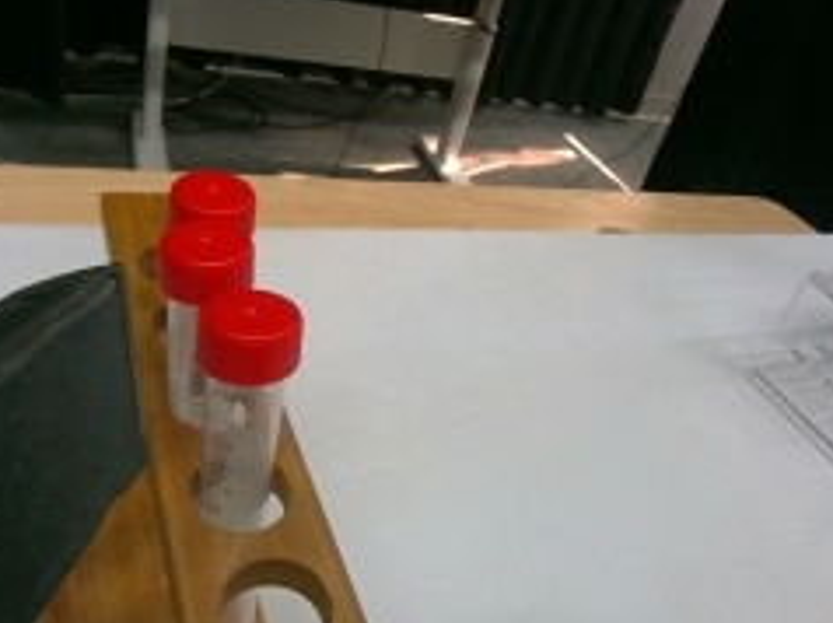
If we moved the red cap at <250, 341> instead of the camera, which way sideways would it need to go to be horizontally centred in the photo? right
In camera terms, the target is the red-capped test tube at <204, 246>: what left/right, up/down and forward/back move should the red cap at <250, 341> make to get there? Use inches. 0.6 left, 0.7 up, 0.9 forward
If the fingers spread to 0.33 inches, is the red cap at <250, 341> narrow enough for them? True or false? False.
